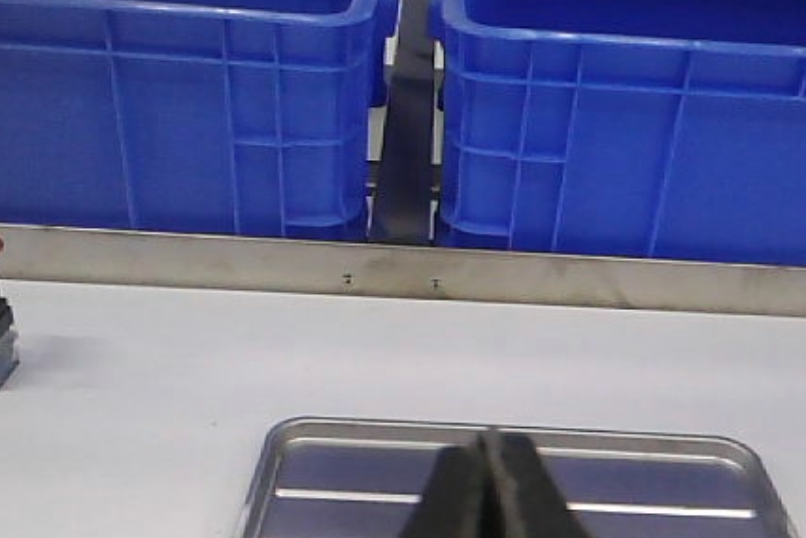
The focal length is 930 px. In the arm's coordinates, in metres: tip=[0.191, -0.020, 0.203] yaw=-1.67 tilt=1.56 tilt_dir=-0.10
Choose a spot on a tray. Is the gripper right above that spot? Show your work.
Tray: at (688, 514)
Where the gripper would land: below the image
Gap right in the image ~ 0.106 m
Gap up in the image ~ 0.255 m
Image right, in the arm's axes = (cos(yaw), sin(yaw)) = (cos(-1.67), sin(-1.67)) = (-0.099, -0.995)
Image up, in the arm's axes = (-sin(yaw), cos(yaw)) = (0.995, -0.099)
Move = gap right * image right + gap up * image up = 0.106 * (-0.099, -0.995) + 0.255 * (0.995, -0.099) = (0.243, -0.131) m
Target = tip + move = (0.191, -0.020) + (0.243, -0.131) = (0.434, -0.151) m
Length of the move = sqrt(0.243**2 + (-0.131)**2) = 0.276 m
Lined up (within 0.02 m)? 0.276 >= 0.02, so no
